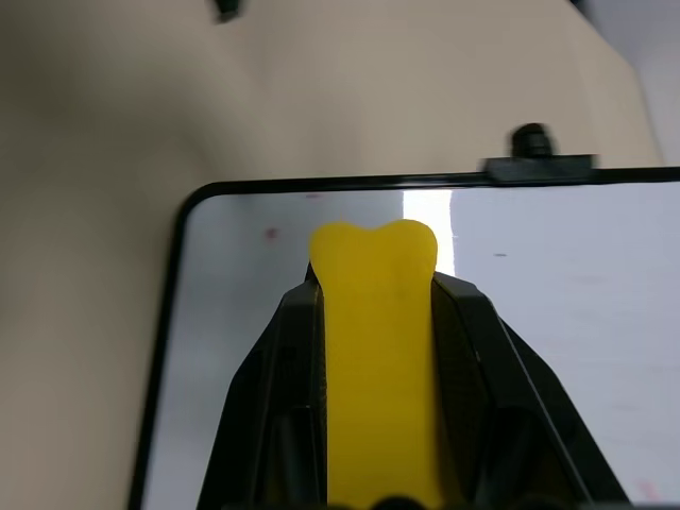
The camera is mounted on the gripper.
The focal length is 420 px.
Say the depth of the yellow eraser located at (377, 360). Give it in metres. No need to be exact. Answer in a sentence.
The depth of the yellow eraser located at (377, 360) is 0.08 metres.
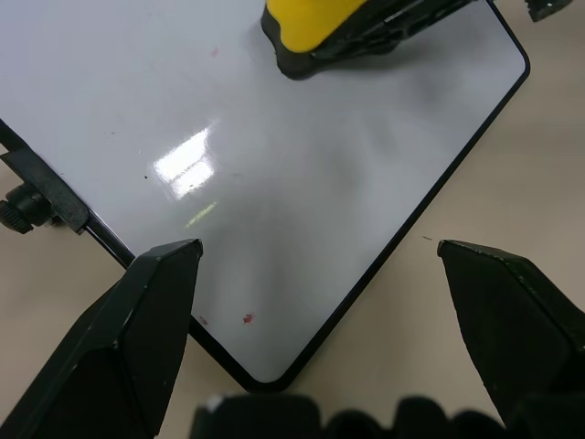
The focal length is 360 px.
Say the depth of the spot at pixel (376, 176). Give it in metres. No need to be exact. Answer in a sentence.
The depth of the spot at pixel (376, 176) is 0.17 metres.
